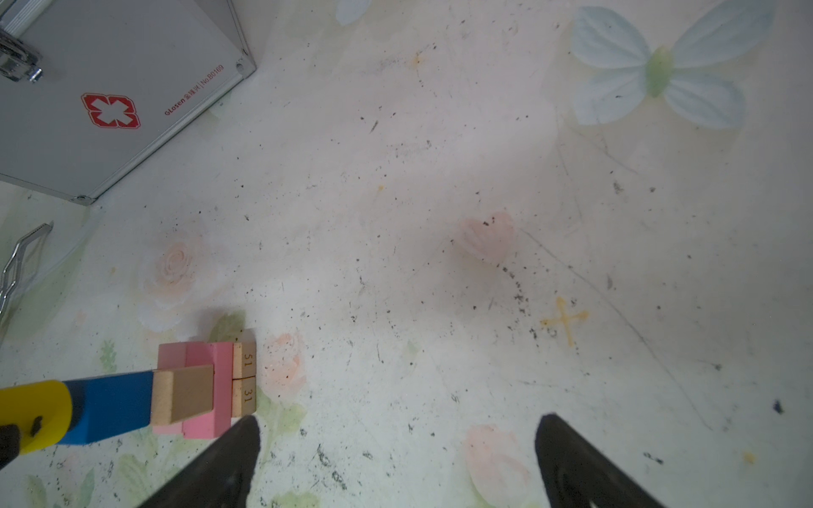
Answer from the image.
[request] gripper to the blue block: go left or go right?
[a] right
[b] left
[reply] [b]
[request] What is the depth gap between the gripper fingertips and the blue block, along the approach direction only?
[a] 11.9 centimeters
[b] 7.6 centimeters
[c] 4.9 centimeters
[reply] [c]
